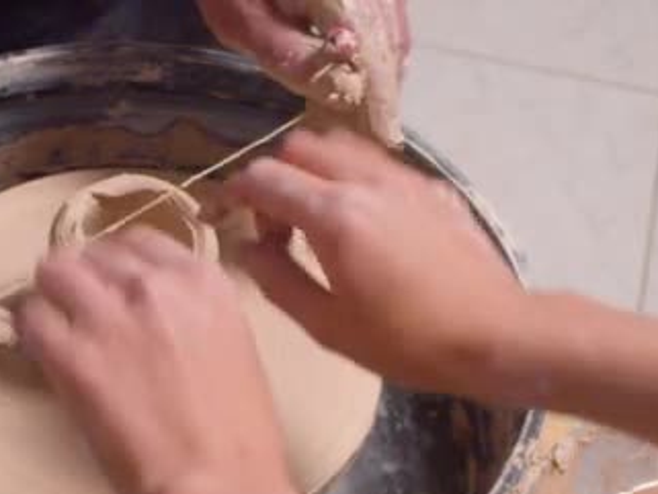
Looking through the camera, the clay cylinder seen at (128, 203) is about 1.129m away.
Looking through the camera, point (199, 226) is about 1.099m away.
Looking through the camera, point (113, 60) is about 1.221m away.
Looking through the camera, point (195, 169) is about 1.273m away.
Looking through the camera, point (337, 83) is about 1.058m away.
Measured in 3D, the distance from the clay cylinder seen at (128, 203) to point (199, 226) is 0.046m.
